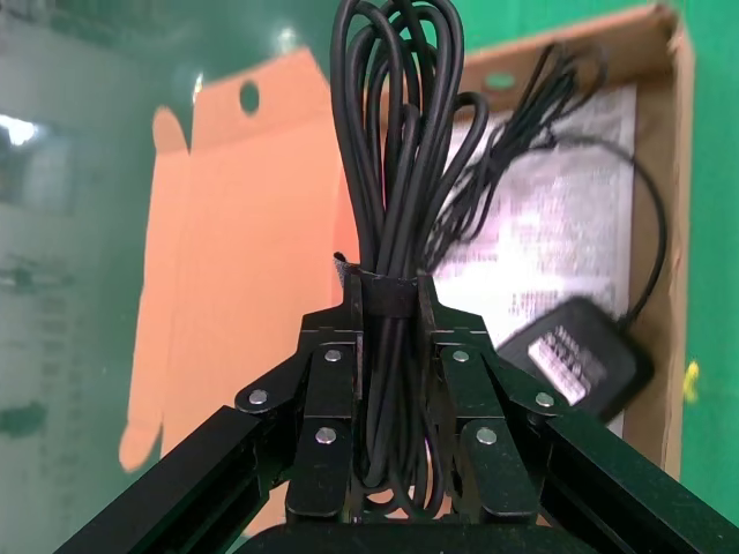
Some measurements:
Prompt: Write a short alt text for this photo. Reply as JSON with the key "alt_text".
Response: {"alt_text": "Black gripper holding a bundled black cable above an open cardboard box on a green surface"}

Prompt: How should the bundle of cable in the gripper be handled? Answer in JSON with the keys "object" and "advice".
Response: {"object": "bundled black cable", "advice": "Grip it around the tied middle, firmly but without crushing it, and keep the loose loops from snagging on the box."}

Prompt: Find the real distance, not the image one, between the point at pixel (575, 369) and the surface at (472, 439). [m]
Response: 0.151 m

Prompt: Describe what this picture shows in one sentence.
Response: A black two-fingered gripper holds a coiled bundle of black cable over an open cardboard box that contains a printed sheet and a small black square device with a cord.

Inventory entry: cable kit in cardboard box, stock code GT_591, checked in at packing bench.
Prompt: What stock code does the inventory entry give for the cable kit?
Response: GT_591

